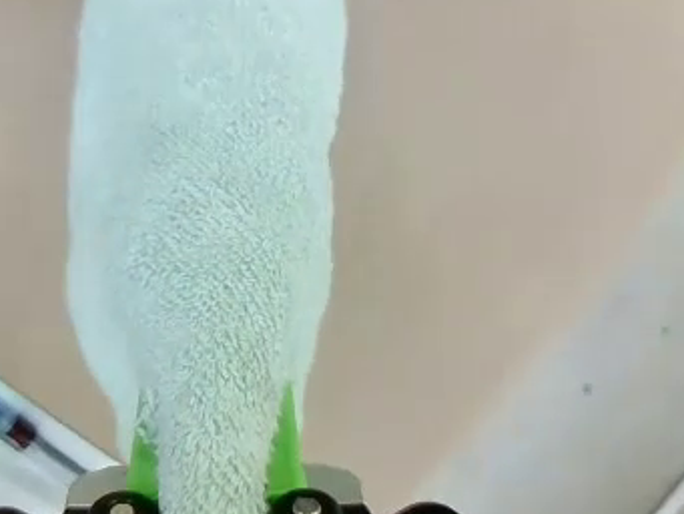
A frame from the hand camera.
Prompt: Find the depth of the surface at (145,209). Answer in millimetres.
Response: approx. 131 millimetres

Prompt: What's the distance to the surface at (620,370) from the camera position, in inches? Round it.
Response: approx. 64 inches

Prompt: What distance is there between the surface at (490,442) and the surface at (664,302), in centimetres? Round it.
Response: approx. 53 centimetres

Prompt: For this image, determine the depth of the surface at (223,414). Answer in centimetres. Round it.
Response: approx. 11 centimetres

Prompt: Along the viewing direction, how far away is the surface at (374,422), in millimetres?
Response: approx. 507 millimetres

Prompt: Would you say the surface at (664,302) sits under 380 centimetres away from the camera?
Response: yes

